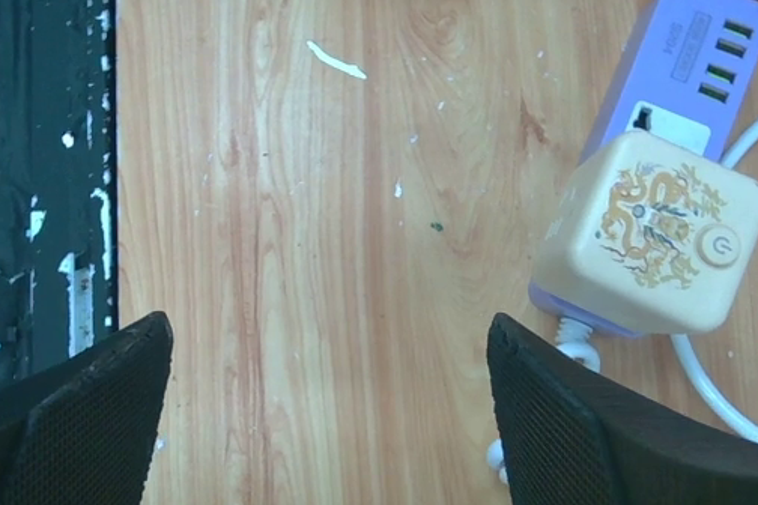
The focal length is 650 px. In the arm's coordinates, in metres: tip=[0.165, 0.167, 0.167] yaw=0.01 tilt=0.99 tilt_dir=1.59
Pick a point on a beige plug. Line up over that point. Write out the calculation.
Beige plug: at (644, 250)
Where the gripper would land: (347, 325)
Offset right in the picture: about 0.100 m
Offset up in the picture: about 0.025 m
Picture right, in the arm's axes = (cos(yaw), sin(yaw)) = (cos(0.01), sin(0.01)) = (1.000, 0.010)
Picture up, in the arm's axes = (-sin(yaw), cos(yaw)) = (-0.010, 1.000)
Move = offset right * picture right + offset up * picture up = 0.100 * (1.000, 0.010) + 0.025 * (-0.010, 1.000) = (0.100, 0.026) m
New position = tip + move = (0.165, 0.167) + (0.100, 0.026) = (0.265, 0.193) m
Distance to move = sqrt(0.100^2 + 0.026^2) = 0.103 m
Lined up before moving (within 0.02 m)? 0.103 >= 0.02, so no
